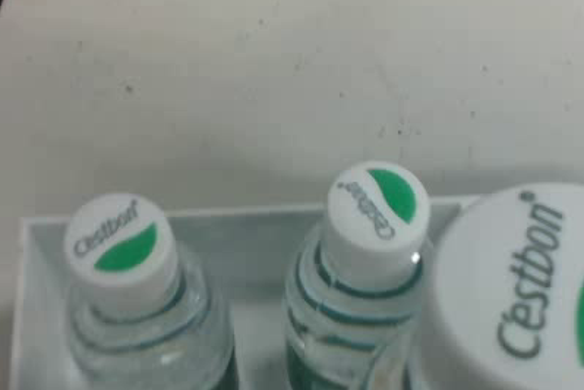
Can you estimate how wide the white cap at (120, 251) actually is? 3 cm
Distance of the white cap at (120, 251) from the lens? 26 cm
